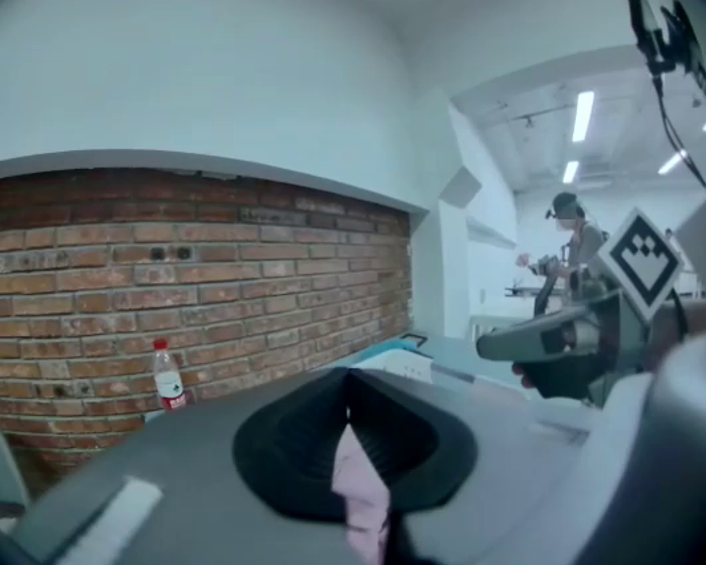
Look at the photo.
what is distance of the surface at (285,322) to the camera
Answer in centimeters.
65 centimeters, roughly.

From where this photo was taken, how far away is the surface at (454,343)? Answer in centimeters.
Estimated at 87 centimeters.

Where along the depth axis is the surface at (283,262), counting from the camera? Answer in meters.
0.64 meters, roughly.

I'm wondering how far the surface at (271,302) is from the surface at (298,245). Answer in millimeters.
I'd say 217 millimeters.

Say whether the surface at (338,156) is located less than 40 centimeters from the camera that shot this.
no

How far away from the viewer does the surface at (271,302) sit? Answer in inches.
Approximately 24 inches.

